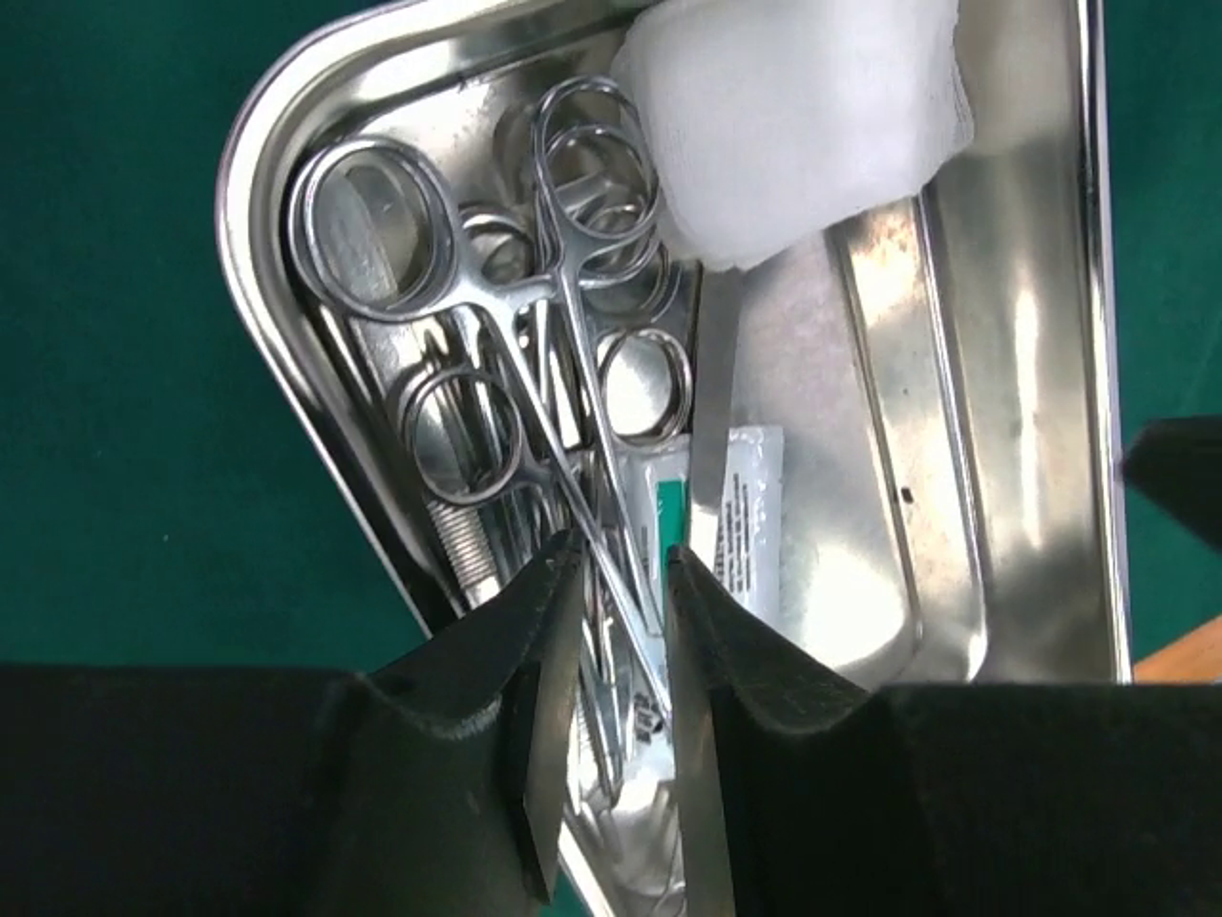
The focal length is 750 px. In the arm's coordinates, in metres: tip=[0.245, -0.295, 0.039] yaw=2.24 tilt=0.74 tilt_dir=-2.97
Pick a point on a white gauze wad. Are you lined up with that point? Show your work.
White gauze wad: pixel (795, 115)
Going straight down, the gripper lands at: (586, 529)
Offset right in the picture ≈ 0.038 m
Offset up in the picture ≈ 0.086 m
Picture right, in the arm's axes = (cos(yaw), sin(yaw)) = (cos(2.24), sin(2.24)) = (-0.620, 0.784)
Picture up, in the arm's axes = (-sin(yaw), cos(yaw)) = (-0.784, -0.620)
Move = offset right × picture right + offset up × picture up = 0.038 × (-0.620, 0.784) + 0.086 × (-0.784, -0.620) = (-0.091, -0.024) m
Target = tip + move = (0.245, -0.295) + (-0.091, -0.024) = (0.154, -0.319) m
Distance to move = √((-0.091)² + (-0.024)²) = 0.094 m
Lined up (within 0.02 m)? 0.094 ≥ 0.02, so no
